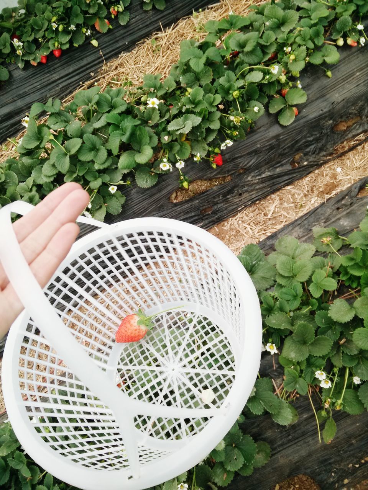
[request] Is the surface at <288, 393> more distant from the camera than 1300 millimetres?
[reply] no
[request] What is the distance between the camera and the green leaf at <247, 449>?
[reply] about 911 millimetres
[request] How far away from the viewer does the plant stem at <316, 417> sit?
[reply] about 940 millimetres
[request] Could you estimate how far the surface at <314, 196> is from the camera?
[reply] about 1121 millimetres
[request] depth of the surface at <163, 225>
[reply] about 854 millimetres
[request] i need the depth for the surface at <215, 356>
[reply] about 943 millimetres
